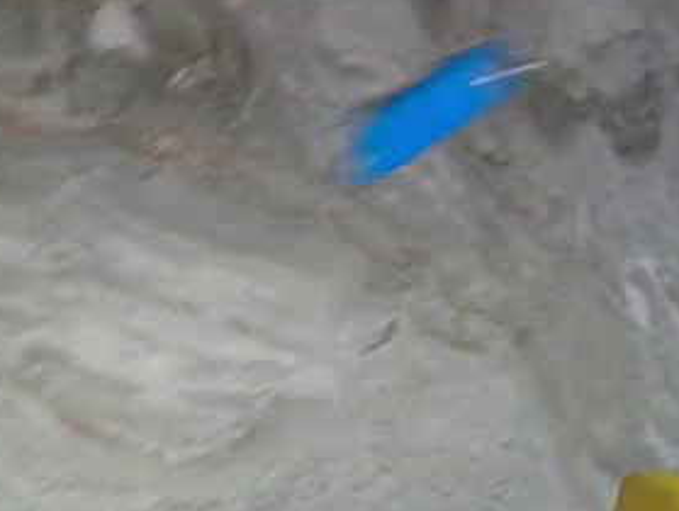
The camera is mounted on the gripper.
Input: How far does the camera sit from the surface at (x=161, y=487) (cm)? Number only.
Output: 26.3
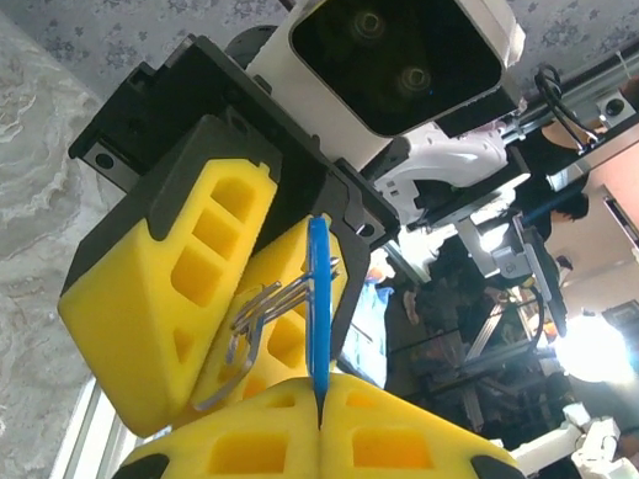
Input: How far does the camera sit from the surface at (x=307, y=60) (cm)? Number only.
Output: 14.0
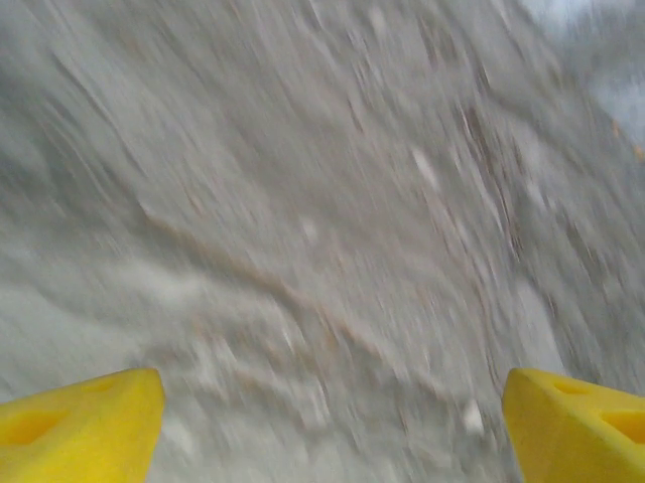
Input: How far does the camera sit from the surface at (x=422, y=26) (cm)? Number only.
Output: 31.5
